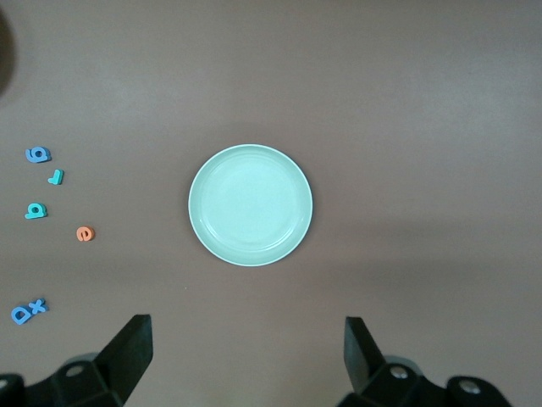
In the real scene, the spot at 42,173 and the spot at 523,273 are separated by 0.843 m, point to point.
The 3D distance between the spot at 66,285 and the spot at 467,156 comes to 0.724 m.
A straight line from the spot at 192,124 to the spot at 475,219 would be 0.500 m long.
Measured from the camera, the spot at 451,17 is 0.501 m away.
